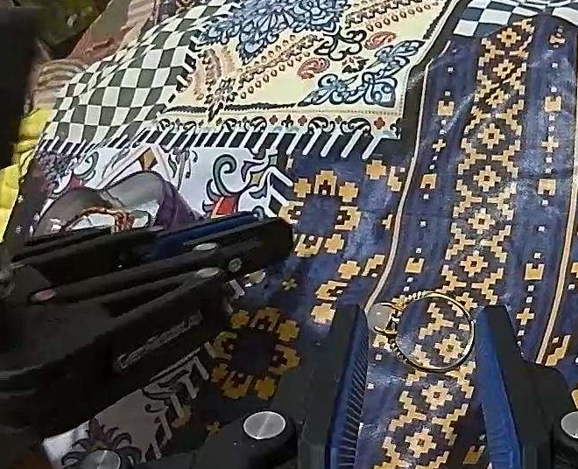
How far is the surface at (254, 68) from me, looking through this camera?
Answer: 296 millimeters.
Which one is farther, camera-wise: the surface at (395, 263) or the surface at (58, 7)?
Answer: The surface at (58, 7).
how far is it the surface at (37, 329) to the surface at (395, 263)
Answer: 142 millimeters.
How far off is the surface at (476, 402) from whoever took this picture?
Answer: 167 millimeters.
